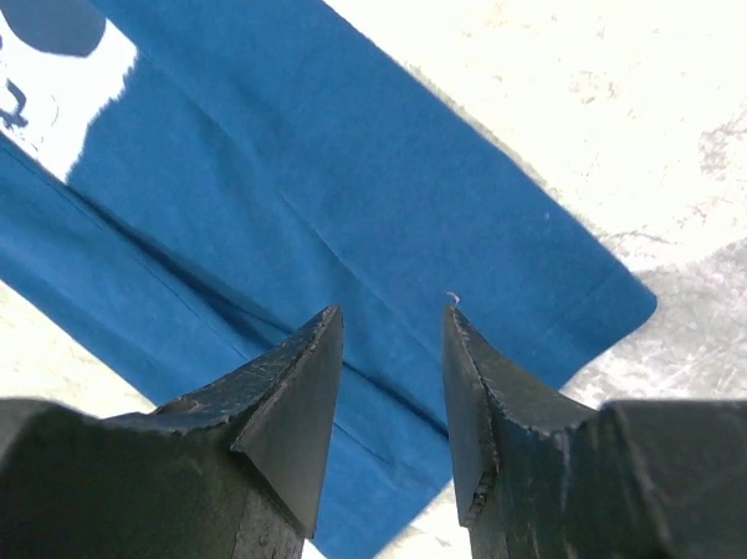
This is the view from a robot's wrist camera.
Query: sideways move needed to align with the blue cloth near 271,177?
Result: For the blue cloth near 271,177: 2.5 in to the left.
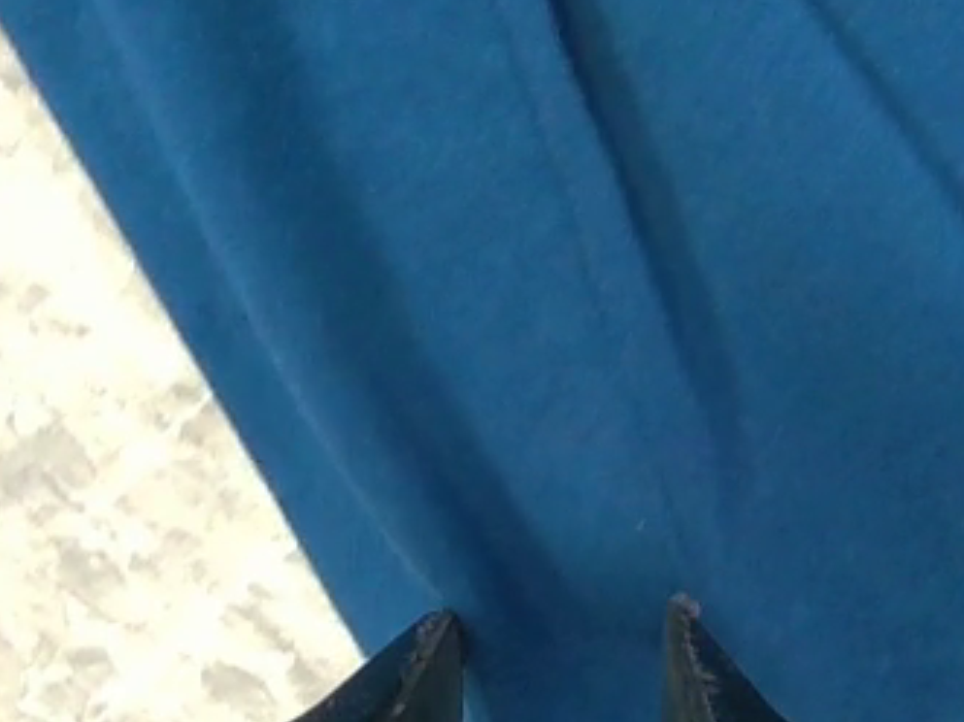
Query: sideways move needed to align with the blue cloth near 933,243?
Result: For the blue cloth near 933,243: 1.7 in to the right.
